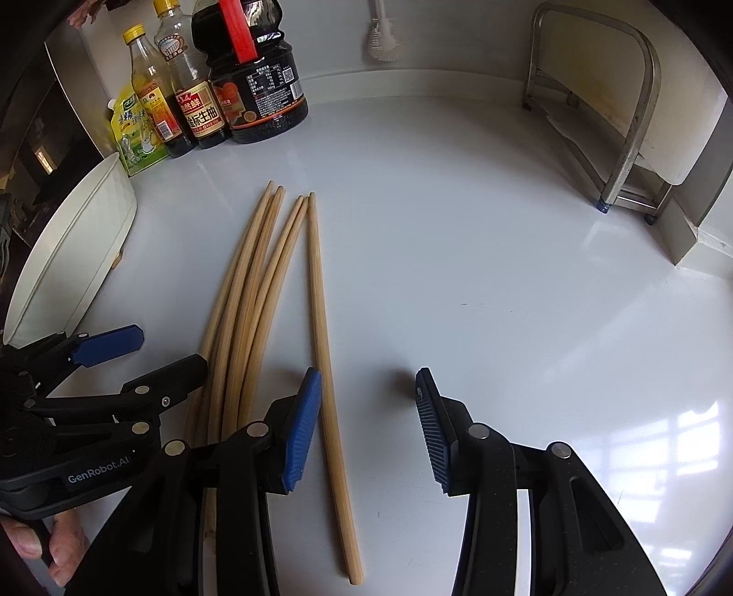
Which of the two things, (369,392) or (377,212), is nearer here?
(369,392)

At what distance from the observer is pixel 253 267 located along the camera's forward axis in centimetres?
16.0

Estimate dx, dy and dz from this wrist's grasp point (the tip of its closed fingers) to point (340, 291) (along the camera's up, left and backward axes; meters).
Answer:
(0.048, 0.017, -0.028)

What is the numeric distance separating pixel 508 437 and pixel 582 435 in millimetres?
44

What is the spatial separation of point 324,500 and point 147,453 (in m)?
0.08

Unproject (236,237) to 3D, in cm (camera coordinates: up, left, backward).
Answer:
(5.6, 9.9, -19.1)

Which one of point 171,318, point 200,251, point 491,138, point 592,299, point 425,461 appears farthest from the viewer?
point 491,138

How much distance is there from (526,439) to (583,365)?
0.05 metres

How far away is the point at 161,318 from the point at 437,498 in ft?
0.68

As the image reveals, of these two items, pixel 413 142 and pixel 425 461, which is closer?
pixel 425 461

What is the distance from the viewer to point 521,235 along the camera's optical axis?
162mm

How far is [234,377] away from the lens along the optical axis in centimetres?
13.2

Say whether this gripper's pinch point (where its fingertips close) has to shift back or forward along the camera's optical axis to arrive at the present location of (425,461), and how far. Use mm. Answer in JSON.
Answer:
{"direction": "back", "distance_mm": 18}

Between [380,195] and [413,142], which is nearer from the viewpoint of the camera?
[380,195]

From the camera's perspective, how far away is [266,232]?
0.571ft

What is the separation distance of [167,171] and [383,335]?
400 millimetres

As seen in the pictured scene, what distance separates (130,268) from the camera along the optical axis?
0.20 metres

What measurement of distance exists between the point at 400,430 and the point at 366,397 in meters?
0.02

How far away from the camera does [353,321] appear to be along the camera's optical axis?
0.15m

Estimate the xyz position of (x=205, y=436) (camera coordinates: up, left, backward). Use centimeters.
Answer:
(-6.7, 8.8, -12.3)

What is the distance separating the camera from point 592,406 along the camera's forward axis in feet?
0.35

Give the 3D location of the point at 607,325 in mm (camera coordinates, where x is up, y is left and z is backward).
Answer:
(-8, -145, -125)

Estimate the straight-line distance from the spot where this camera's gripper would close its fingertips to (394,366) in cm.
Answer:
1.6

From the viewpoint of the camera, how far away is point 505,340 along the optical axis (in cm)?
13.2

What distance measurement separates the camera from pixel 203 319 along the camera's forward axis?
160mm

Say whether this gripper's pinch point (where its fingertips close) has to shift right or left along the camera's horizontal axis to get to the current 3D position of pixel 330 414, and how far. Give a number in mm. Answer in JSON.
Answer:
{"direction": "left", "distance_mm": 19}

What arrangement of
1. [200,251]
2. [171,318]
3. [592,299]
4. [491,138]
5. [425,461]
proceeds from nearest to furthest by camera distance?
[425,461] < [592,299] < [171,318] < [200,251] < [491,138]
